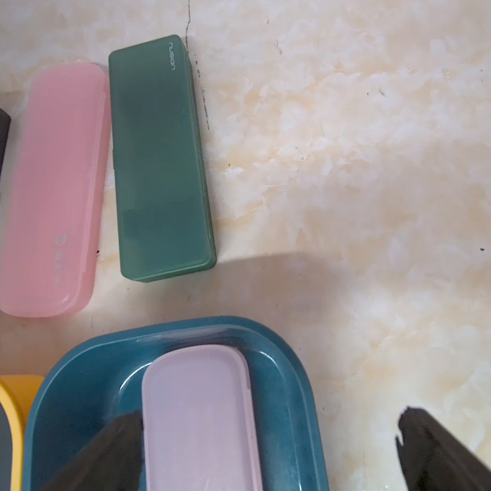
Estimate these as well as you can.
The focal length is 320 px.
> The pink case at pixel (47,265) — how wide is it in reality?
8.3 centimeters.
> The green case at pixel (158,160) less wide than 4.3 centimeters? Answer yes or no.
No.
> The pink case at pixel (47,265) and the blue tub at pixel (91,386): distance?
10.7 centimeters.
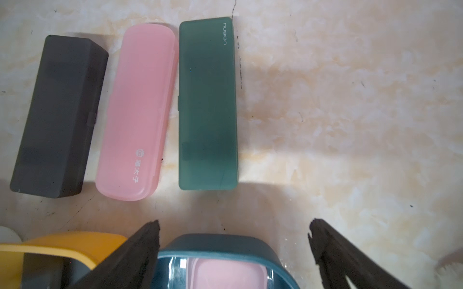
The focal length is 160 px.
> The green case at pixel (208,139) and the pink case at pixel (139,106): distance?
10.5 centimeters.
